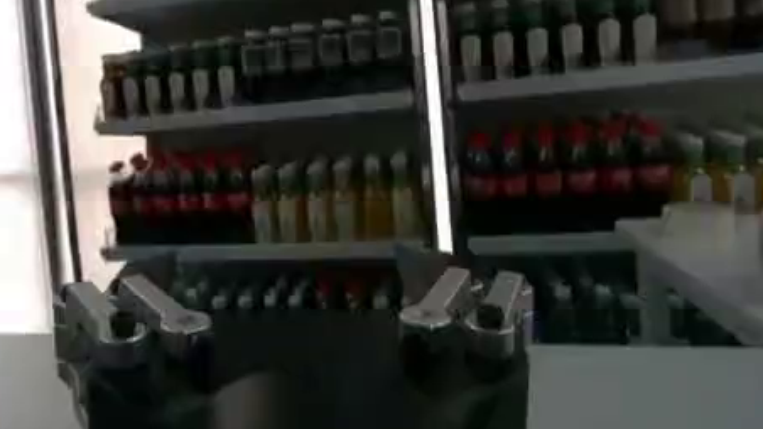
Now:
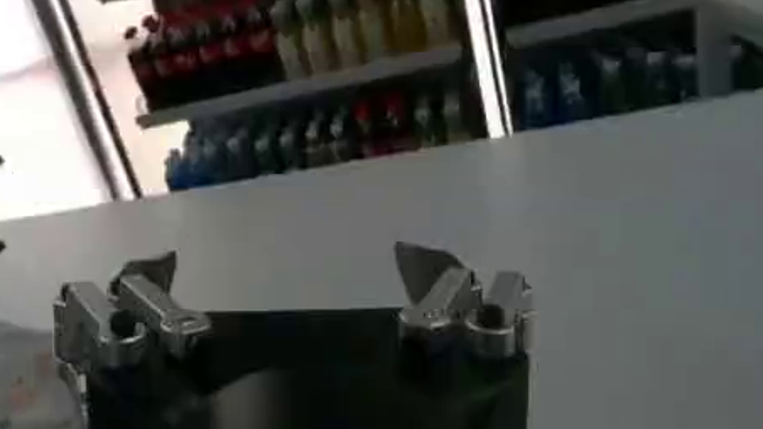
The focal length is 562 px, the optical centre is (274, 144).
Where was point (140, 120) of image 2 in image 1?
[105, 252]
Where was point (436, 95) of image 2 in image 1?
[396, 286]
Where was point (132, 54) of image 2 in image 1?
[113, 187]
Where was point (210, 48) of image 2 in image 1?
[189, 196]
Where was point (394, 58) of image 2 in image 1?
[361, 242]
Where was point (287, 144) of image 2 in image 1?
[245, 306]
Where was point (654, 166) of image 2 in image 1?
[567, 404]
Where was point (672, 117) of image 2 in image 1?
[592, 358]
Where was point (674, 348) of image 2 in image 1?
out of view
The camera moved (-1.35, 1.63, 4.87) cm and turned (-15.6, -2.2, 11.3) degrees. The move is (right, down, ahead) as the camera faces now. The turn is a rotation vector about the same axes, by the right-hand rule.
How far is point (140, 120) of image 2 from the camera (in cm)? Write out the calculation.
Match in image 1: (105, 252)
Lens distortion: small
With the camera's turn undone = (105, 252) rotated by (15.6, 2.2, -11.3) degrees = (140, 126)
Shift in y = 126 − 120 = 6 px, too small to triangulate
Depth ≈ 159.9 cm
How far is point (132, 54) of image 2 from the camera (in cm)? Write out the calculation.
Match in image 1: (113, 187)
Lens distortion: small
With the camera's turn undone = (113, 187) rotated by (15.6, 2.2, -11.3) degrees = (131, 63)
Shift in y = 63 − 54 = 9 px, too small to triangulate
Depth ≈ 154.4 cm
